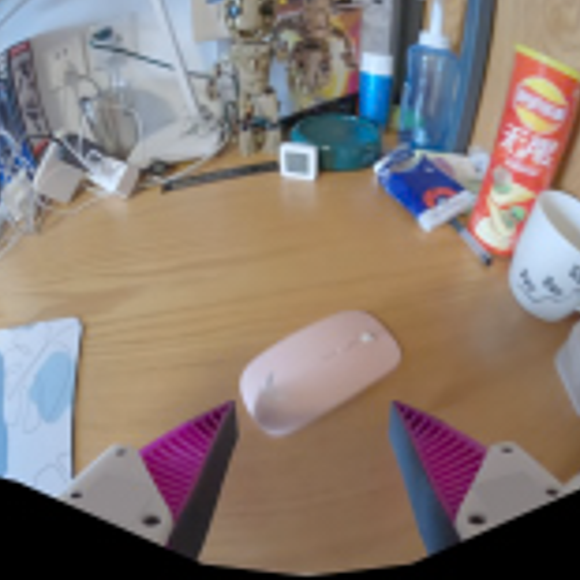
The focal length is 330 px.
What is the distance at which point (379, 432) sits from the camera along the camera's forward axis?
0.655 feet

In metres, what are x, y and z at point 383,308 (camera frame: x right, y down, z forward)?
(0.077, 0.016, 0.262)

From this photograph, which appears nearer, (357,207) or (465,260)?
(465,260)

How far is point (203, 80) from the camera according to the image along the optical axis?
0.422 m

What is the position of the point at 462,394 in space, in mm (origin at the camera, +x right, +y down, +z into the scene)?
(125, 78, 208)

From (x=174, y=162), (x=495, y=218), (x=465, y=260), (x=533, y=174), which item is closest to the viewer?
(x=533, y=174)

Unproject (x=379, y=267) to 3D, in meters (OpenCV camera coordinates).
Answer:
(0.082, -0.020, 0.290)

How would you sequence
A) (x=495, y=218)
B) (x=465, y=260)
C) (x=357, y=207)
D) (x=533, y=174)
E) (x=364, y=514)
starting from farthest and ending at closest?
(x=357, y=207) > (x=465, y=260) > (x=495, y=218) > (x=533, y=174) > (x=364, y=514)

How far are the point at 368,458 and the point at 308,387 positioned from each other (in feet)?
0.207

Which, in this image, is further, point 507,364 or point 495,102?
point 495,102

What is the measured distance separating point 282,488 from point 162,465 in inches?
4.52

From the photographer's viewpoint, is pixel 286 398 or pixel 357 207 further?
pixel 357 207

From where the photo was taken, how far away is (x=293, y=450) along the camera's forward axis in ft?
0.647

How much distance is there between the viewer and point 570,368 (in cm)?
18.8

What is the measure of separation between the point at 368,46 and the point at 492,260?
363 millimetres

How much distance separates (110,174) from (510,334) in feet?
1.604

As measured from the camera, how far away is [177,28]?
34.9cm

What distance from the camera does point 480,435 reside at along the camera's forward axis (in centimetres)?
18.7

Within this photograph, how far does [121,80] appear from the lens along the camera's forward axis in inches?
15.98

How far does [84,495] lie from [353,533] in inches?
6.36

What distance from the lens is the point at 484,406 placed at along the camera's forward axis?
20.0cm

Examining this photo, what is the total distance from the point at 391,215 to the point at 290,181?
13.0cm

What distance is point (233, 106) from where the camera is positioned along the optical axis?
46.9 centimetres
